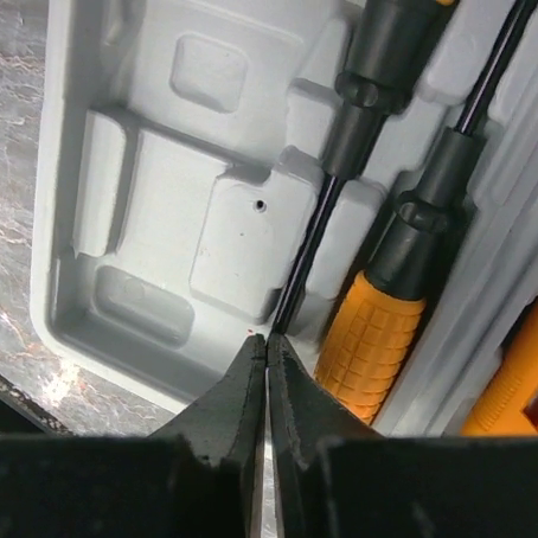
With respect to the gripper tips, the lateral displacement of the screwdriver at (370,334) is 26 mm to the right.
